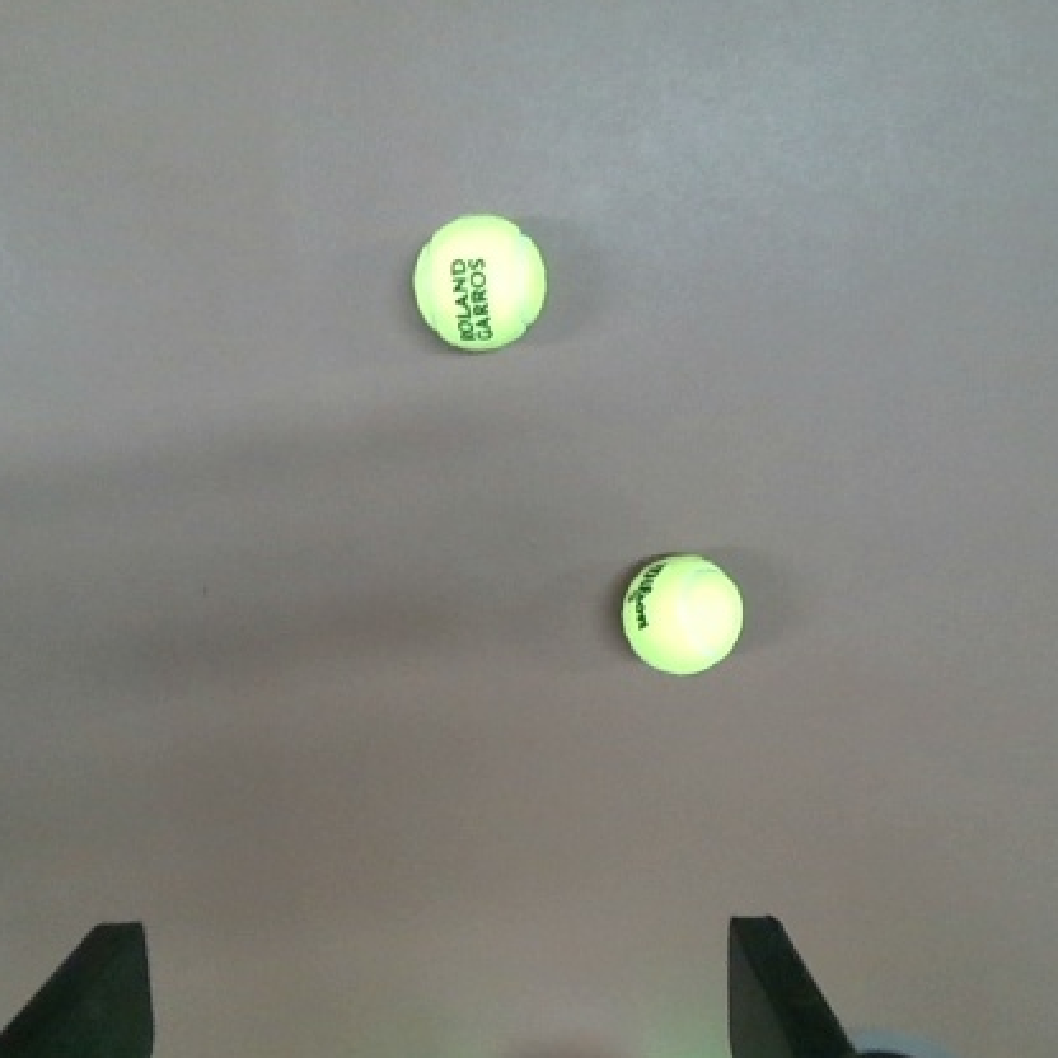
Q: Width of the yellow-green tennis ball at 479,270 please.
1) 2.6 inches
2) 1.7 inches
A: 1
Q: Say the depth of the yellow-green tennis ball at 479,270.
1) 4.1 inches
2) 19.3 inches
3) 8.9 inches
A: 2
